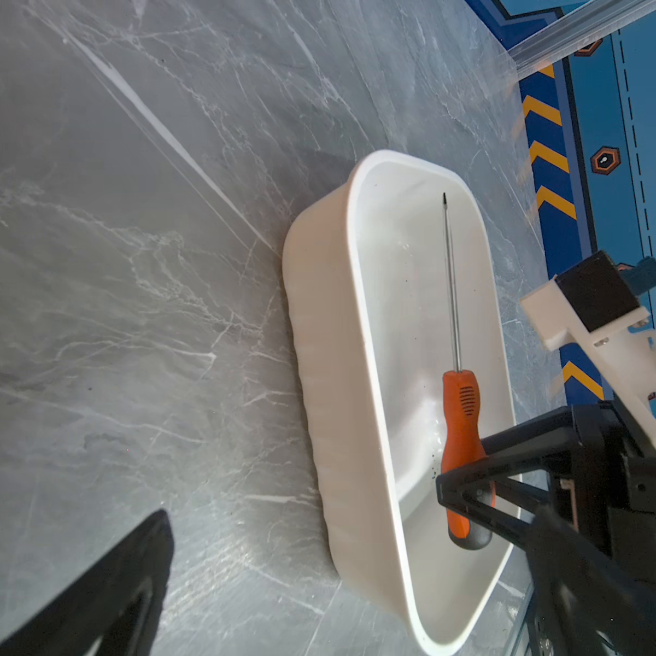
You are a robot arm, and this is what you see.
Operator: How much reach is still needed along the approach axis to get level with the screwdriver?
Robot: 105 millimeters
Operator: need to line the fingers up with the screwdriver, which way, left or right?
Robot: Right
